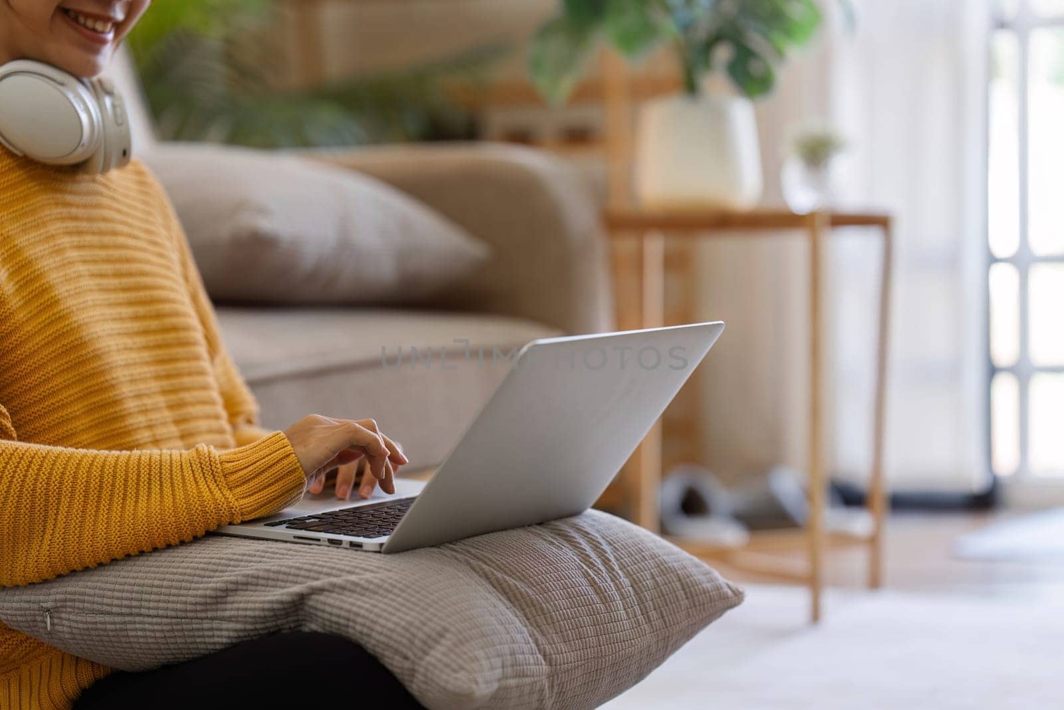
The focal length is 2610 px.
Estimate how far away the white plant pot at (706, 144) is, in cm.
354.7
